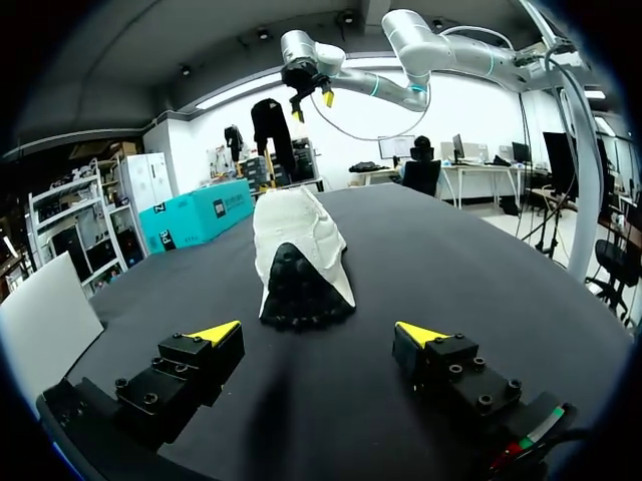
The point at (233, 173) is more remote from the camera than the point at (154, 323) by 3128 mm.
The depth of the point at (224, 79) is 2402 mm.
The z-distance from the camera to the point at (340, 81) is 588 mm.
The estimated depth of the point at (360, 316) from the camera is 183 mm.
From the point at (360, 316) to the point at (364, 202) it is 519 mm.
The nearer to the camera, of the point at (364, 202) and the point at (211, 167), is the point at (364, 202).
